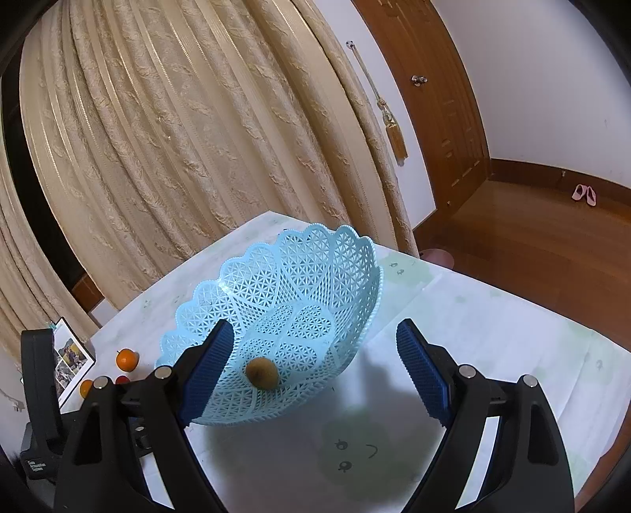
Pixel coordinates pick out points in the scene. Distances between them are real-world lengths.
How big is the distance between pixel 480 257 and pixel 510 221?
46.0 centimetres

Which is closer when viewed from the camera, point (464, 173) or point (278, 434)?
point (278, 434)

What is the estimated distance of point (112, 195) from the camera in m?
0.542

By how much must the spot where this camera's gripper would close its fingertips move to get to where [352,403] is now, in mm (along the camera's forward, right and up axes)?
(7, 25, -59)

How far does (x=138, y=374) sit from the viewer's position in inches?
10.22

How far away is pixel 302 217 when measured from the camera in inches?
34.31

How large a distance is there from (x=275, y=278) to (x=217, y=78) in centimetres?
73.3

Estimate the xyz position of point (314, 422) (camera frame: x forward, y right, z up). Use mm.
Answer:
(135, 1, -109)

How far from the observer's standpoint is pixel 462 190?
1.506 meters

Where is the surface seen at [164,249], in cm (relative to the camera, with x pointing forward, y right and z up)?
(73.0, -51.6, 3.0)

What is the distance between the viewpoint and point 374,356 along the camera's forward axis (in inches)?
6.34

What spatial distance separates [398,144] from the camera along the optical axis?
41.88 inches

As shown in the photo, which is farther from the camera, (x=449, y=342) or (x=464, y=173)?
(x=464, y=173)

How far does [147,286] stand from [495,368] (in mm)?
893

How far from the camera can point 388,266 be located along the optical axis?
0.238 meters

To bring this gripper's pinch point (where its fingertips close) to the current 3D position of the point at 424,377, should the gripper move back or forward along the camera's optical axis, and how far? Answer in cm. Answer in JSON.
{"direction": "back", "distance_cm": 5.1}

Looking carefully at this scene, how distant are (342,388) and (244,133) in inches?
30.76

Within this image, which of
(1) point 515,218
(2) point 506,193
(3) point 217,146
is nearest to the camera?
(3) point 217,146

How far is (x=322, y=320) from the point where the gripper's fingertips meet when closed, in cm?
8.6

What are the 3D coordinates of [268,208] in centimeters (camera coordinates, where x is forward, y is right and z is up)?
(87.3, -16.2, 18.2)

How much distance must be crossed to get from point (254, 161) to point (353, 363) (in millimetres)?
761

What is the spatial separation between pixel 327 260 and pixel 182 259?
717 mm

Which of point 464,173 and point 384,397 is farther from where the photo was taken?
point 464,173

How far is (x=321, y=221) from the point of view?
0.935 meters

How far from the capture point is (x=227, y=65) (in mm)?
565

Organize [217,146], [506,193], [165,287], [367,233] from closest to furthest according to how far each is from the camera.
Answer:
[165,287], [217,146], [367,233], [506,193]

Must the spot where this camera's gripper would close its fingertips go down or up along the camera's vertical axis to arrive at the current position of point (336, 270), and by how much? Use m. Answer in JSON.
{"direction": "up", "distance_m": 0.025}
